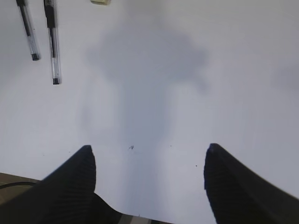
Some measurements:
Prompt: What three-part shift, in the hand's frame, reaches the pens at (x=27, y=28)? Answer in cm. Reply in plain English.
Response: Go 17 cm left, 3 cm up and 26 cm forward.

